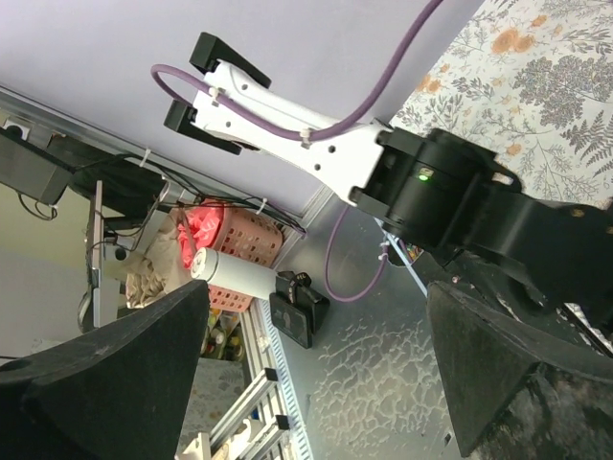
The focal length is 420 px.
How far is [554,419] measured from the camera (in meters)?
0.066

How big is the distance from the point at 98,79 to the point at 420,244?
0.657 metres

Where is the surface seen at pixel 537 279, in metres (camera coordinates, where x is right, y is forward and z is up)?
(0.130, 0.227, -0.028)

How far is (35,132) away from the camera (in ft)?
2.372

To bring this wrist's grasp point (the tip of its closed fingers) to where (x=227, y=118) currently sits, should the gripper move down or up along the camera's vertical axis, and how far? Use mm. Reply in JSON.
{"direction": "up", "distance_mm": 117}

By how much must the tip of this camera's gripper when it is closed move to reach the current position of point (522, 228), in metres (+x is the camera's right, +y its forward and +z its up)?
(0.115, 0.074, 0.021)

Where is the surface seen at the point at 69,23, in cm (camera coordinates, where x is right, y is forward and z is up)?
(-37.0, 65.6, 32.2)

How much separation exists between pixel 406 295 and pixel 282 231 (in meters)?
0.446

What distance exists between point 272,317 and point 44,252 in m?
2.029

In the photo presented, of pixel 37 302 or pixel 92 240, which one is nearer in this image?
pixel 92 240

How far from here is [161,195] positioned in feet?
2.825

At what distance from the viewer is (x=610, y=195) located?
1.533 ft

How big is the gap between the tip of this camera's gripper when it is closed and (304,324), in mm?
670

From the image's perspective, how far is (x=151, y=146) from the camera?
0.808m

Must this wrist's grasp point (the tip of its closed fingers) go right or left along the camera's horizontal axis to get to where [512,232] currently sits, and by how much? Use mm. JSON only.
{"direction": "right", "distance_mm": 111}

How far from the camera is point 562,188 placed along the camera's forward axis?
1.689 feet

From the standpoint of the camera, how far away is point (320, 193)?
966 millimetres

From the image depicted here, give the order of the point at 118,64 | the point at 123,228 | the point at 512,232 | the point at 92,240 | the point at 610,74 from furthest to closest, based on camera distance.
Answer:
the point at 123,228 > the point at 92,240 > the point at 118,64 > the point at 610,74 > the point at 512,232

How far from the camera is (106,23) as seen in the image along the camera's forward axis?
668 millimetres

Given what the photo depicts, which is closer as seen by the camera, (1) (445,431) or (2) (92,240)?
(1) (445,431)

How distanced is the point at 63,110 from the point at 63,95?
2.8 centimetres

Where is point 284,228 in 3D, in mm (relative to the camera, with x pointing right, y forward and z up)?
(-52, 1024, 3)

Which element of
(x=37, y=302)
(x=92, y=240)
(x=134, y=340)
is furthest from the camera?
(x=37, y=302)

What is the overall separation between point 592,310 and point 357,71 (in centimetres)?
64.9

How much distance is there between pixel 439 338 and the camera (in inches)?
5.15

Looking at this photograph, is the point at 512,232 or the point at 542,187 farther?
the point at 542,187

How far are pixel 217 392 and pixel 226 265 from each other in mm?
1819
